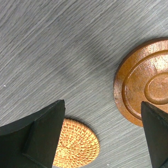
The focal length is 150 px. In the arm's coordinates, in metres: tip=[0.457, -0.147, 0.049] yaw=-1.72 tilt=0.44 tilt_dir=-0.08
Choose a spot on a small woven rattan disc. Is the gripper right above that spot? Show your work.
Small woven rattan disc: at (77, 143)
Going straight down, the gripper lands at: (103, 90)
Offset right in the picture ≈ -0.036 m
Offset up in the picture ≈ -0.081 m
Picture right, in the arm's axes = (cos(yaw), sin(yaw)) = (cos(-1.72), sin(-1.72)) = (-0.149, -0.989)
Picture up, in the arm's axes = (-sin(yaw), cos(yaw)) = (0.989, -0.149)
Move = offset right · picture right + offset up · picture up = -0.036 · (-0.149, -0.989) + (-0.081) · (0.989, -0.149) = (-0.075, 0.048) m
Goal = tip + move = (0.457, -0.147) + (-0.075, 0.048) = (0.382, -0.099) m
Distance to move = √((-0.075)² + 0.048²) = 0.089 m
Lined up (within 0.02 m)? 0.089 ≥ 0.02, so no
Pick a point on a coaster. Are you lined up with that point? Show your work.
Coaster: at (166, 81)
Going straight down, the gripper lands at: (103, 90)
Offset right in the picture ≈ 0.069 m
Offset up in the picture ≈ 0.013 m
Picture right, in the arm's axes = (cos(yaw), sin(yaw)) = (cos(-1.72), sin(-1.72)) = (-0.149, -0.989)
Picture up, in the arm's axes = (-sin(yaw), cos(yaw)) = (0.989, -0.149)
Move = offset right · picture right + offset up · picture up = 0.069 · (-0.149, -0.989) + 0.013 · (0.989, -0.149) = (0.003, -0.070) m
Goal = tip + move = (0.457, -0.147) + (0.003, -0.070) = (0.460, -0.217) m
Distance to move = √(0.003² + (-0.070)²) = 0.070 m
Lined up (within 0.02 m)? 0.070 ≥ 0.02, so no
